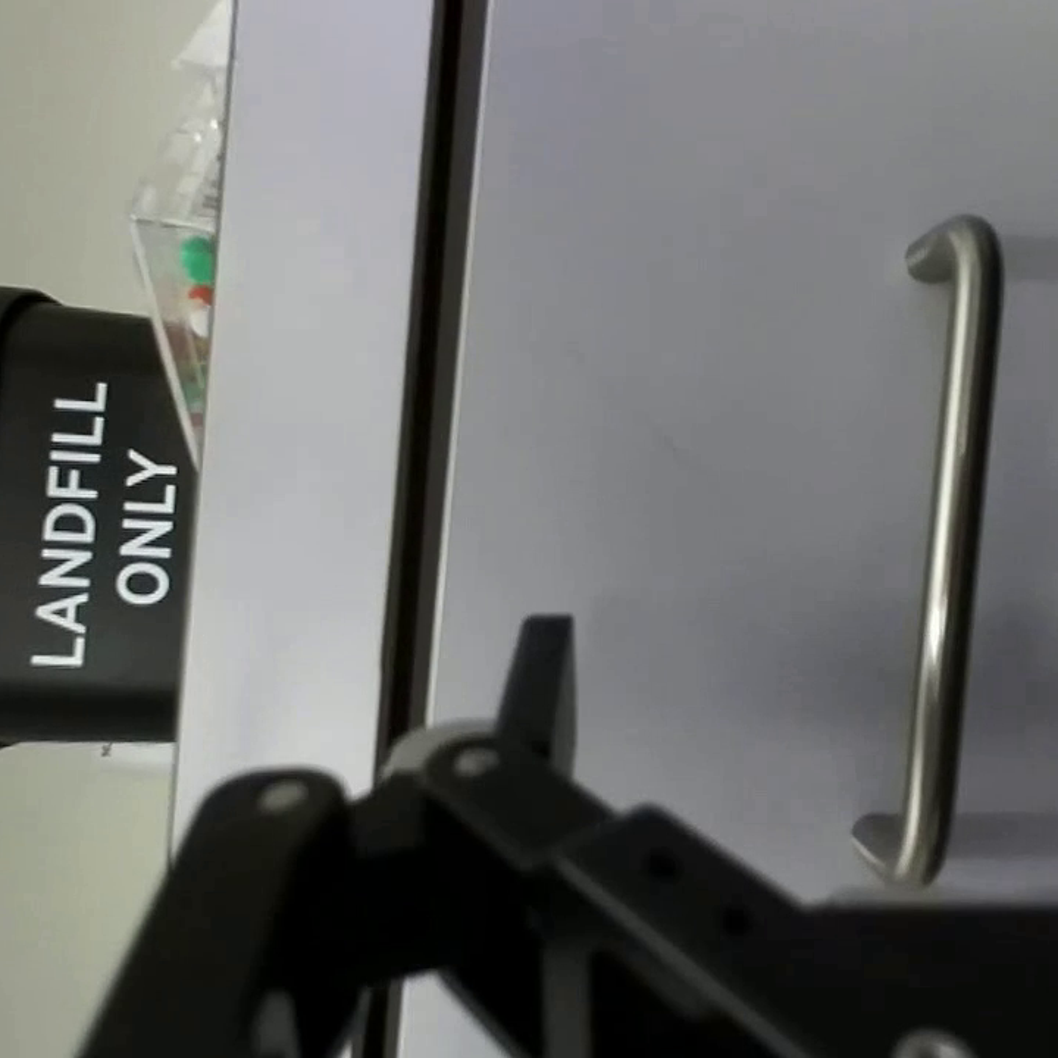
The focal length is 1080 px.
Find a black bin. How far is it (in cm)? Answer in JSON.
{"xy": [58, 560], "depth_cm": 42.2}
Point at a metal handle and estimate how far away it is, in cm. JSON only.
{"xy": [966, 266], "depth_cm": 15.9}
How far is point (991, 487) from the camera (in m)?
0.19
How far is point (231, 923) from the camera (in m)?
0.09
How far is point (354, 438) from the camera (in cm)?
20.8
